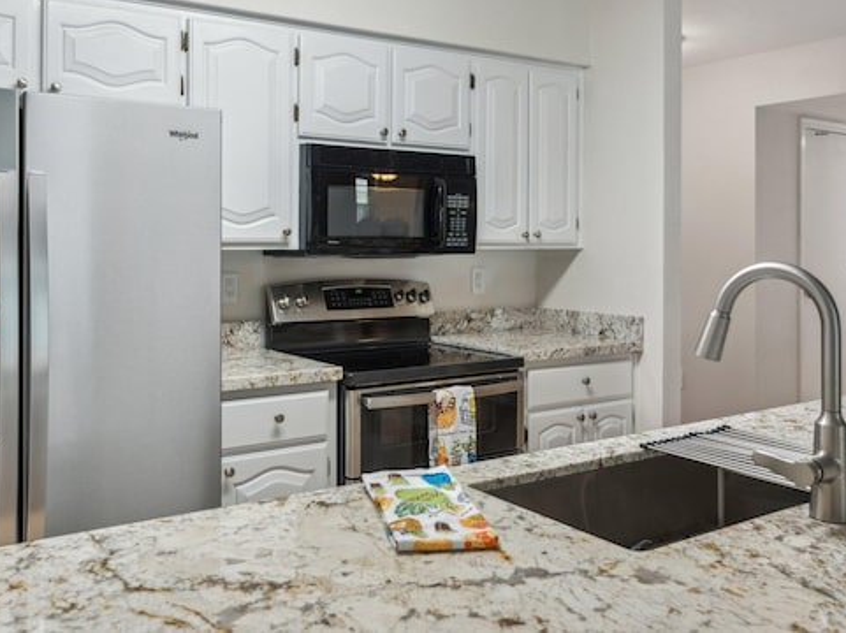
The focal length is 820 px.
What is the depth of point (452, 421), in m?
2.80
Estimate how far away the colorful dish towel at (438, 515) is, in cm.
114.6
